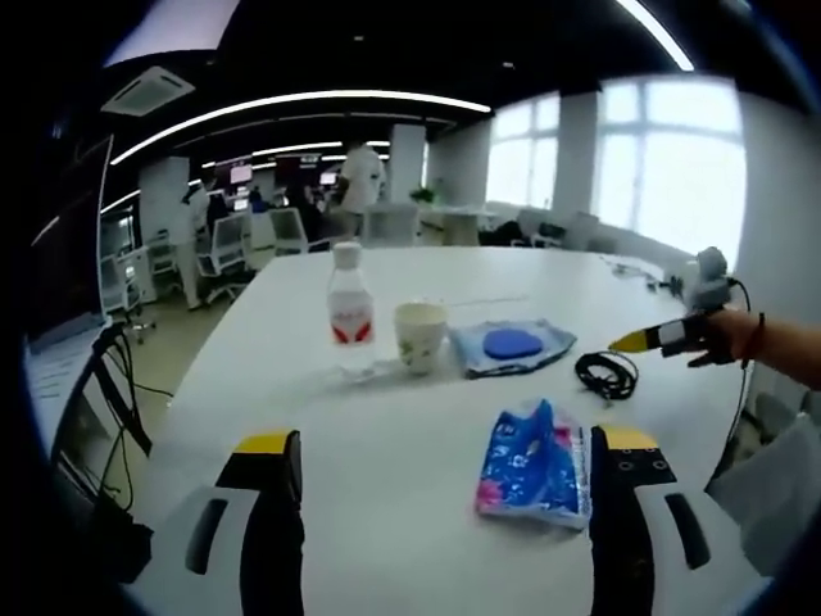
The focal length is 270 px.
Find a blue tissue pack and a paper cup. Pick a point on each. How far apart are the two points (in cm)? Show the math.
Blue tissue pack: at (534, 475), depth ≈ 21.1 cm
Paper cup: at (420, 321), depth ≈ 36.0 cm
Offset across the image ≈ 18.0 cm
Depth offset = 36.0 - 21.1 = 14.9 cm
Distance = √(offset across the image² + depth offset²) = √(18.0² + 14.9²) = 23.4 cm
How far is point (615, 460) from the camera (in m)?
0.071
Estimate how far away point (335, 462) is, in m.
0.228
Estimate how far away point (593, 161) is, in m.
2.299
